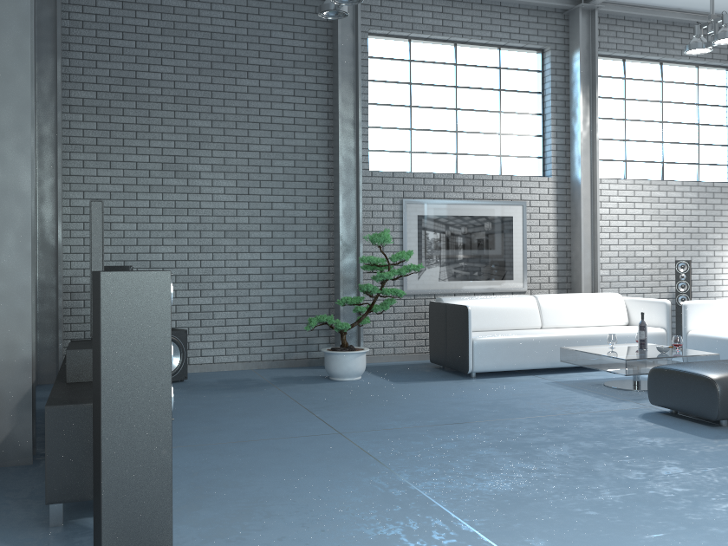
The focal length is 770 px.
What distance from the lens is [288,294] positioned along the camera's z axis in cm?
775

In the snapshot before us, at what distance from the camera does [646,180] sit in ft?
30.0

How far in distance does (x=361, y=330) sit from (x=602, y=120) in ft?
13.2

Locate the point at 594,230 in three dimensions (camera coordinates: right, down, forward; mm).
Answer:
(2589, -473, 8631)

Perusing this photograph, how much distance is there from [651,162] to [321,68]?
4.31 meters

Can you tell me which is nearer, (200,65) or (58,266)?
(58,266)

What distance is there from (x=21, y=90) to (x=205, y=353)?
3852mm

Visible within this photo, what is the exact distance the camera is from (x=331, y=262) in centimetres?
789

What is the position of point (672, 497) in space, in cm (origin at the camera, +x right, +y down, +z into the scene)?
(138, 101, 346)

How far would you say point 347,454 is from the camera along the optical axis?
428cm

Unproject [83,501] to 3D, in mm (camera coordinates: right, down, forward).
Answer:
(-1262, 1028, 3489)

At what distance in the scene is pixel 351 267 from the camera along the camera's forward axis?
774 cm

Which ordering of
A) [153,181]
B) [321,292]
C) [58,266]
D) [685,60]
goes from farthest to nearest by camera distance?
[685,60]
[321,292]
[153,181]
[58,266]

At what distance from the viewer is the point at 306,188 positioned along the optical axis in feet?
25.6

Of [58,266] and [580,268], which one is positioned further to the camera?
[580,268]

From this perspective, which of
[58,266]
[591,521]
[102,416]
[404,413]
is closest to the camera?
[102,416]

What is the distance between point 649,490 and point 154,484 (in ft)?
7.35

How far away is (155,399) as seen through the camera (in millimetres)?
2699

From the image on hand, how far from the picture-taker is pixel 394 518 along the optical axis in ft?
10.6

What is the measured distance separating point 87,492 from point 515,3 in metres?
7.04

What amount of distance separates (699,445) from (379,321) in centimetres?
409

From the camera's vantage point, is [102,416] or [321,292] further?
[321,292]

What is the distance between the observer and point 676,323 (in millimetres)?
8813
